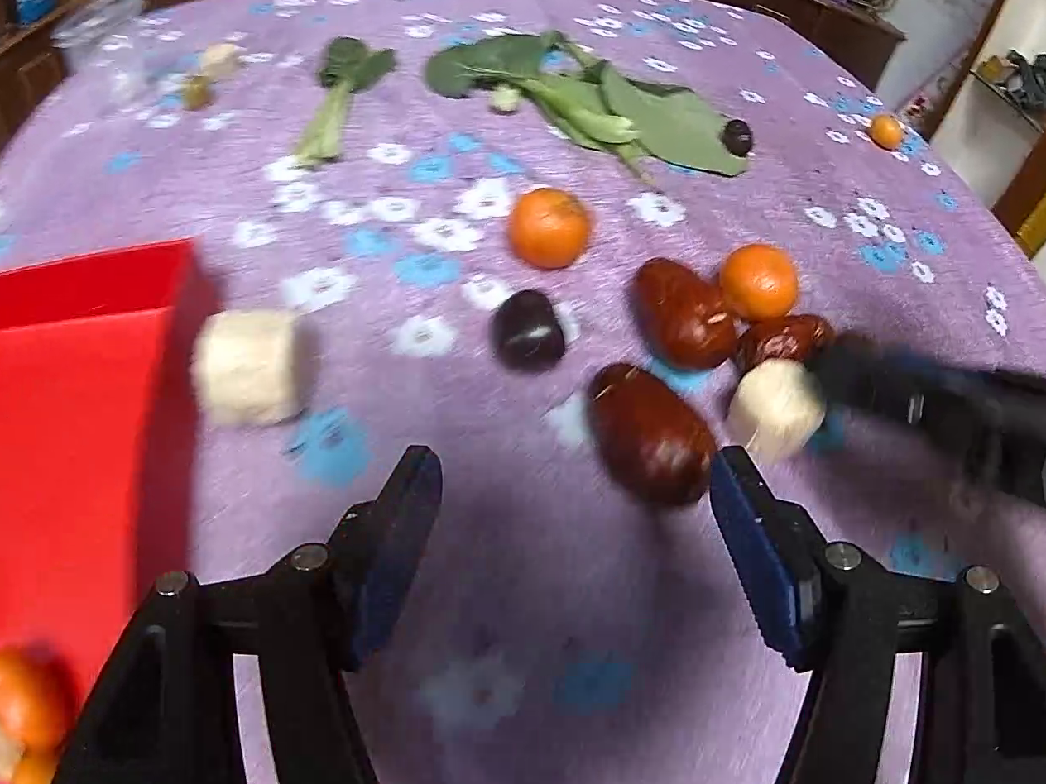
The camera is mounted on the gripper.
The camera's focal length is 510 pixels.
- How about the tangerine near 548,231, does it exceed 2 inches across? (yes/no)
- No
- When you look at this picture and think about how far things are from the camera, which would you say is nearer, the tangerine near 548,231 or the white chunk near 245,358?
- The white chunk
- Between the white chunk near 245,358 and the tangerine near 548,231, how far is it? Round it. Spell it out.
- Five inches
